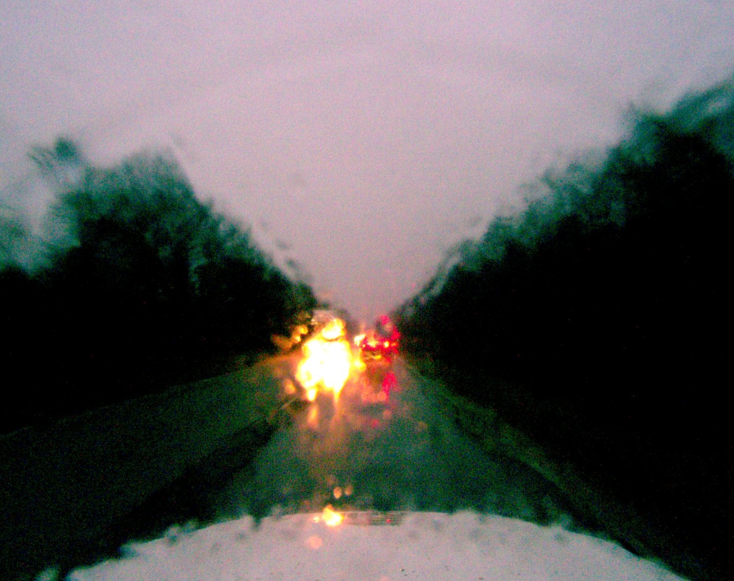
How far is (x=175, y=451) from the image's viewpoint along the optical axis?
20.1 ft

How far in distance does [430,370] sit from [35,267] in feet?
49.6

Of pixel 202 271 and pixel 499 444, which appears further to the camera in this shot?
pixel 202 271

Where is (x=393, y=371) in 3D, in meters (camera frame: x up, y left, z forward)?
(-3.98, -1.30, 22.98)

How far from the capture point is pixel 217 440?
6.98 m

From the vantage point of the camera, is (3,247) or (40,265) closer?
(3,247)

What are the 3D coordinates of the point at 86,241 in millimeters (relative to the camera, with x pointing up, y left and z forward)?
(1797, 10812, 18294)

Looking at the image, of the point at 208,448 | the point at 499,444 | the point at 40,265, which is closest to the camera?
the point at 208,448

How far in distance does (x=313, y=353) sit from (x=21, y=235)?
28.1 meters

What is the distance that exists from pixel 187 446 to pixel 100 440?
4.96 feet

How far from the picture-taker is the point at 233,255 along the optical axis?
3732 cm

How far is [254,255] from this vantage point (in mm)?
37092

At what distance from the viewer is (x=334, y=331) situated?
40.9 meters

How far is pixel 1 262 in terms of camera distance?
1319 cm

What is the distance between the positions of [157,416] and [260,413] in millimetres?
1918

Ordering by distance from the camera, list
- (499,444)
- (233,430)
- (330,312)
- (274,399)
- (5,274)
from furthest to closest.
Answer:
(330,312) → (5,274) → (274,399) → (233,430) → (499,444)

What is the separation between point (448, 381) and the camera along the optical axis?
1364cm

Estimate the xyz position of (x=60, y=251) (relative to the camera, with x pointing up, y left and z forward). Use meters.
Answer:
(1.57, 12.99, 20.09)

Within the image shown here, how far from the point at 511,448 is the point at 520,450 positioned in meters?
0.23

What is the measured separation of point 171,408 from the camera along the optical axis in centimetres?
992

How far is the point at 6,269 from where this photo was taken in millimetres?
13298

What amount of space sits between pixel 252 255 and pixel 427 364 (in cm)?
1989
